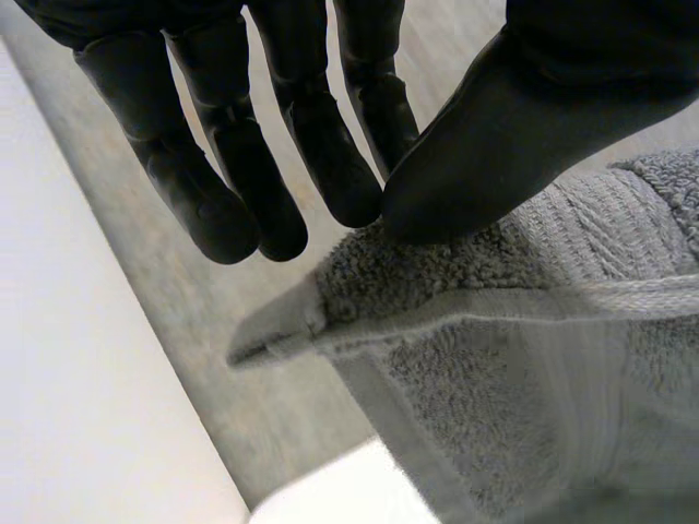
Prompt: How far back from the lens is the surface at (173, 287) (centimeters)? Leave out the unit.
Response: 69.1

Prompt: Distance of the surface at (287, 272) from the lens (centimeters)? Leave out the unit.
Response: 69.7

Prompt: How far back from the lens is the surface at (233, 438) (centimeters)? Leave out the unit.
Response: 69.2

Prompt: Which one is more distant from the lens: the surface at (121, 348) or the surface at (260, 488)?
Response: surface at (260, 488)

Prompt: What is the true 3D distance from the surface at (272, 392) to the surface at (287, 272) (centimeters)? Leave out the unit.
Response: 19.7

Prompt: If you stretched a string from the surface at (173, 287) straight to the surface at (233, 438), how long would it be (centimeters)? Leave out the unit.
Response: 26.3

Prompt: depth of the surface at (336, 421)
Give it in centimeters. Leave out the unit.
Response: 69.9

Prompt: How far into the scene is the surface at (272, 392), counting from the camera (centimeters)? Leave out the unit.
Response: 69.5

